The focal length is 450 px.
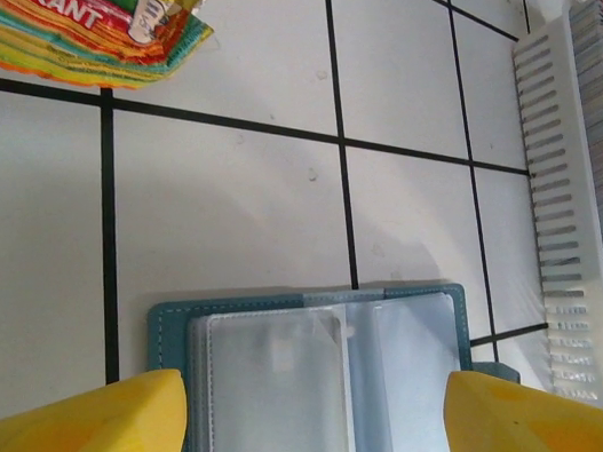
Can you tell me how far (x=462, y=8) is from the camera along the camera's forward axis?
11.16 inches

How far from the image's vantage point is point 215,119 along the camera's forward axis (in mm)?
168

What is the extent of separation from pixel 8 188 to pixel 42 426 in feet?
0.265

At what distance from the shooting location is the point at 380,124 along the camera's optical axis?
22.1 cm

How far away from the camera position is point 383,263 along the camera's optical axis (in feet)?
0.679

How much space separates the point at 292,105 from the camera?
0.190 meters

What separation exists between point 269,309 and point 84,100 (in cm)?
9.2

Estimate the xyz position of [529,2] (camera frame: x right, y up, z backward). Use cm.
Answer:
(17.5, 17.1, -34.3)

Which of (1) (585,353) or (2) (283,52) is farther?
(1) (585,353)

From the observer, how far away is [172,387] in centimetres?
8.6

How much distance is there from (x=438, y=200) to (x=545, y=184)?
98 millimetres

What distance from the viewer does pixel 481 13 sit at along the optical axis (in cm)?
29.6

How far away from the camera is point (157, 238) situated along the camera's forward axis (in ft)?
0.486

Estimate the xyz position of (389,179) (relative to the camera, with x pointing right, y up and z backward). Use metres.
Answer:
(0.043, 0.023, -0.218)

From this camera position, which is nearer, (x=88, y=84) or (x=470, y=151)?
(x=88, y=84)

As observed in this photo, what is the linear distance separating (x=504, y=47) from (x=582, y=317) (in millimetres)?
184

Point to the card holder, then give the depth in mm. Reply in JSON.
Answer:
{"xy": [320, 398], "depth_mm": 163}

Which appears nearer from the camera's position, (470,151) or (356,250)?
(356,250)
